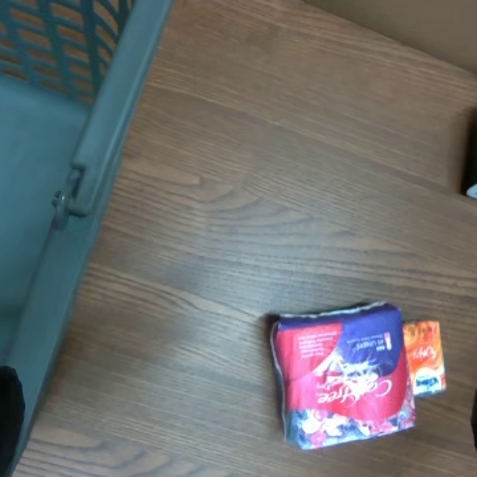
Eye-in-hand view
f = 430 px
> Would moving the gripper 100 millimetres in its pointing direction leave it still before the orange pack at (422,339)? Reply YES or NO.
YES
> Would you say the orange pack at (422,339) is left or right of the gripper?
Right
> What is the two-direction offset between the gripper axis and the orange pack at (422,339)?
Right 192 millimetres and down 224 millimetres
